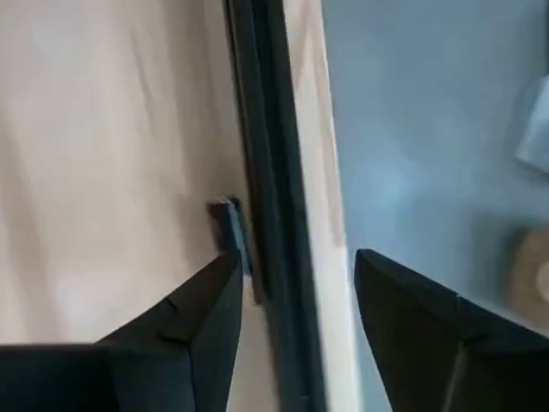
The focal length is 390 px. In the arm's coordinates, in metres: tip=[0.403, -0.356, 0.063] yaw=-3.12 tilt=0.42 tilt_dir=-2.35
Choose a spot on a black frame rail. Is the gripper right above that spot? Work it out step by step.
Black frame rail: at (259, 164)
Spot straight below the gripper: (250, 232)
Error right in the image ≈ 0.003 m
Error up in the image ≈ 0.029 m
Image right, in the arm's axes = (cos(yaw), sin(yaw)) = (cos(-3.12), sin(-3.12)) = (-1.000, -0.022)
Image up, in the arm's axes = (-sin(yaw), cos(yaw)) = (0.022, -1.000)
Move = error right × image right + error up × image up = 0.003 × (-1.000, -0.022) + 0.029 × (0.022, -1.000) = (-0.002, -0.029) m
Goal = tip + move = (0.403, -0.356) + (-0.002, -0.029) = (0.401, -0.385) m
Length of the move = √((-0.002)² + (-0.029)²) = 0.029 m
Lined up (within 0.02 m)? 0.029 ≥ 0.02, so no
